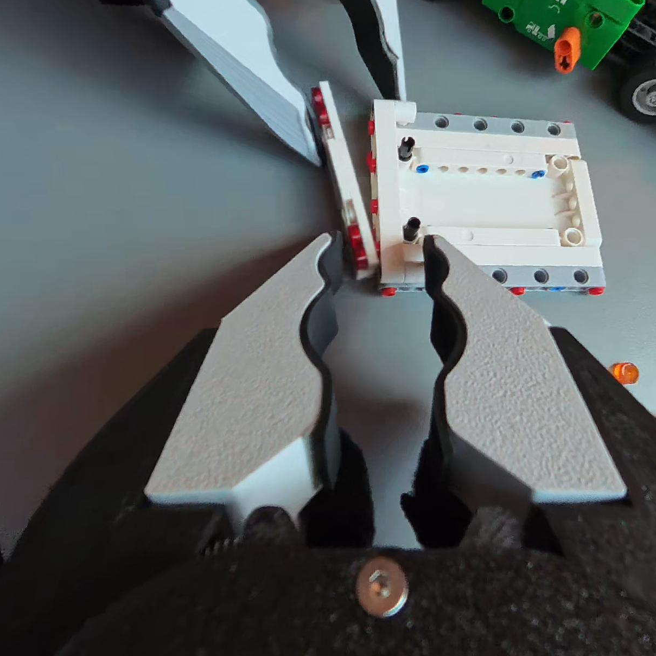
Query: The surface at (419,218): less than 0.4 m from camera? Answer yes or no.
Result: Yes
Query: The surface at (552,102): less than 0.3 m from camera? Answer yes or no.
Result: Yes
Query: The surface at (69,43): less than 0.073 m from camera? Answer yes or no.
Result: No
